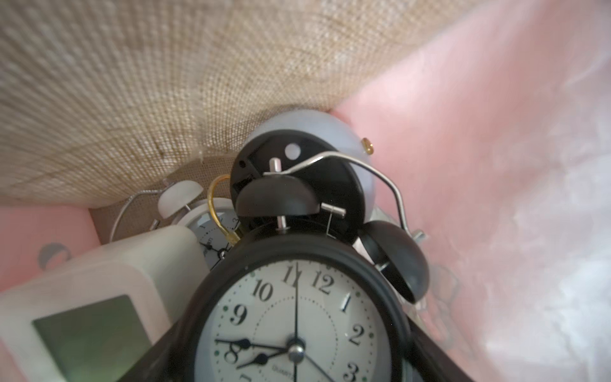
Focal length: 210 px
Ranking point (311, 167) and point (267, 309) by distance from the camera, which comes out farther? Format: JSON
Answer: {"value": "point (311, 167)"}
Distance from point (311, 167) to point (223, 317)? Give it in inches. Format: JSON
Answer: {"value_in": 2.4}
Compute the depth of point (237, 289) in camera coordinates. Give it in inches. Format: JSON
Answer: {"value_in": 2.5}
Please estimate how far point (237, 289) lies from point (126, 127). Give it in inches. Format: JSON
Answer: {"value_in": 2.3}
